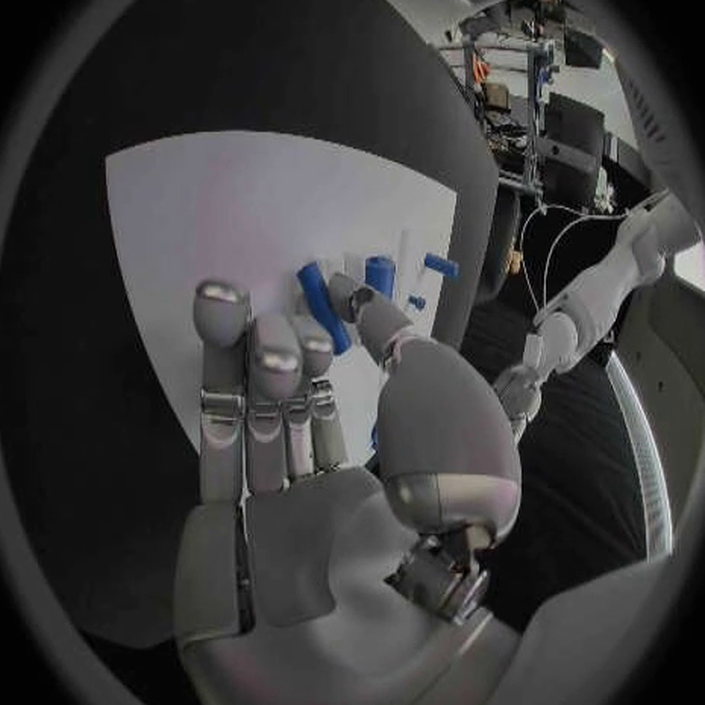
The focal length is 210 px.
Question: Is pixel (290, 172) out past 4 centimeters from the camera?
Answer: Yes

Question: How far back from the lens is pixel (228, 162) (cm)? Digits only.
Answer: 7.4

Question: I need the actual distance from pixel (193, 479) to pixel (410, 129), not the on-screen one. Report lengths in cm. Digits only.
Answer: 32.6

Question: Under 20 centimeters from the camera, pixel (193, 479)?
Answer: Yes

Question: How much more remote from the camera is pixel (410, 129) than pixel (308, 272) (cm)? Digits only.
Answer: 2.9

